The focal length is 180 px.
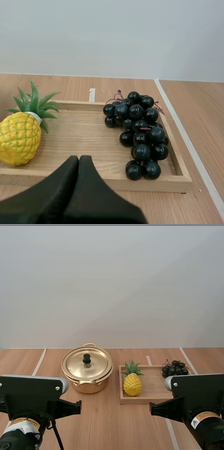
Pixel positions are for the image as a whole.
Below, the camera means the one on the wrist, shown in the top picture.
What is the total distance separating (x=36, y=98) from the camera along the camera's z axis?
0.264 m

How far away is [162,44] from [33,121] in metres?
0.342

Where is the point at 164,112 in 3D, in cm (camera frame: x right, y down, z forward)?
(10.5, 0.1, 36.8)

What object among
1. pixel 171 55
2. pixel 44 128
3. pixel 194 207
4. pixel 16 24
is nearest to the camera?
pixel 194 207

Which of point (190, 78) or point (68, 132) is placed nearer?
point (68, 132)

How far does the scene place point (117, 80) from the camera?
0.461 meters

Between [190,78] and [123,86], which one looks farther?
[190,78]

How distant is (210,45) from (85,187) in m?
0.478

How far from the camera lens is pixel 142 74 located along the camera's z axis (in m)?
0.472

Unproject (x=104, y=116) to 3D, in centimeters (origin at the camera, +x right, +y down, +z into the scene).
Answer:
(-1.4, 0.7, 33.0)

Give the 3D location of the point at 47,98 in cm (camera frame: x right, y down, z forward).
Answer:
(-10.3, -2.1, 28.5)

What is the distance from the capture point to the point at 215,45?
44.0 centimetres

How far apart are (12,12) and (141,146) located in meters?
0.382

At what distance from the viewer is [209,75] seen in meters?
0.485

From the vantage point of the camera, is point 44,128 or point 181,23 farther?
point 181,23

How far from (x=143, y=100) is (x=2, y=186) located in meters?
0.232

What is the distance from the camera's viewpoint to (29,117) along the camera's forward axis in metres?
0.233

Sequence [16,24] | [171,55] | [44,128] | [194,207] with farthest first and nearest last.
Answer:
1. [171,55]
2. [16,24]
3. [44,128]
4. [194,207]

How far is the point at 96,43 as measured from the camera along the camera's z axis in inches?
16.52

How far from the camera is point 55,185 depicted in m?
0.070

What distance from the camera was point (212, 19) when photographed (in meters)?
0.405

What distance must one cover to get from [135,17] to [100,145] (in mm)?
290

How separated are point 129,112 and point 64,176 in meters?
0.190
